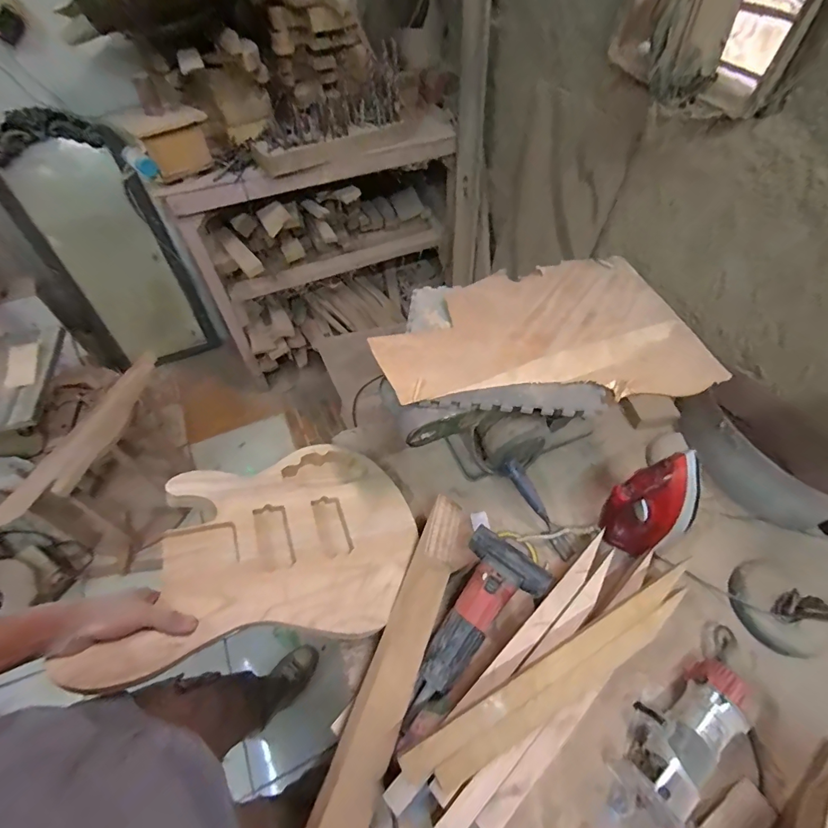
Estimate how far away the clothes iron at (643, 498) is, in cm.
68.3
